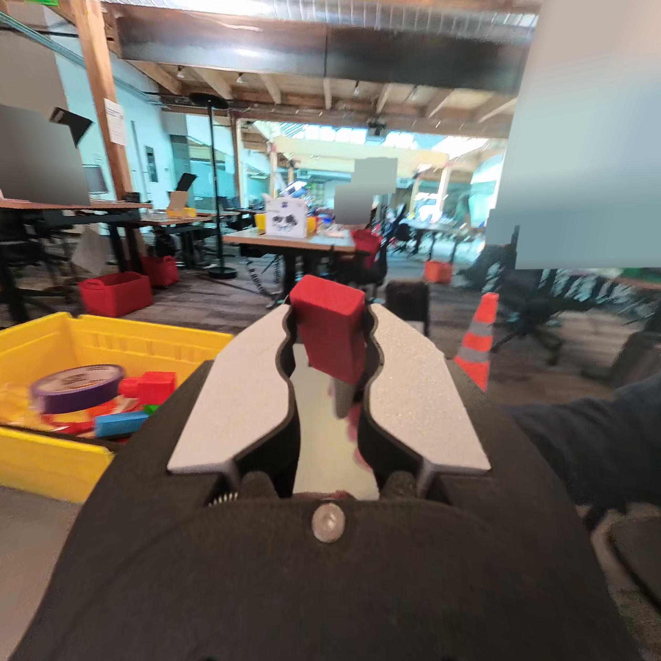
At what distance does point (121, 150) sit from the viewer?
3.498 metres

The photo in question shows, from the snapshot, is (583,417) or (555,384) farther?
(555,384)

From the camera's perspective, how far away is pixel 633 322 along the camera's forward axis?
10.652 ft

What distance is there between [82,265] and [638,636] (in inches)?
157.47

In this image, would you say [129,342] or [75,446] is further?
[129,342]

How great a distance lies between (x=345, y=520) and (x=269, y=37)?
464.7 cm

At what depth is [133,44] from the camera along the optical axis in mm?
3275

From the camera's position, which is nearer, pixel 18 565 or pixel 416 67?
pixel 18 565

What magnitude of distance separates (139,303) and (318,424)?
2713 millimetres

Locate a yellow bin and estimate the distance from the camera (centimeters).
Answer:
[53, 461], 23.2 centimeters

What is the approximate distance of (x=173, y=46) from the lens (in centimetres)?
325.3

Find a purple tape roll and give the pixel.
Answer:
(76, 386)

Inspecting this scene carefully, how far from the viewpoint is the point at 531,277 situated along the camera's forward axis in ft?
6.704

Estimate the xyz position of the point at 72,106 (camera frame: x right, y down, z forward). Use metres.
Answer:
(-4.427, -3.831, 4.752)

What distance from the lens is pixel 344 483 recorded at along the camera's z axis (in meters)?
0.311

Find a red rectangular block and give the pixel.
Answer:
[329,332]

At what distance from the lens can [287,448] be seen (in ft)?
0.237

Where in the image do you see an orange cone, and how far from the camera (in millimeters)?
[477, 343], 1145 millimeters

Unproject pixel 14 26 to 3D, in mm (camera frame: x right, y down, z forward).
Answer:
(-4125, -3968, 3622)

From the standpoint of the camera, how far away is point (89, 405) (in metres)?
0.343

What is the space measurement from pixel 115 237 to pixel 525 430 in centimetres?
335.0
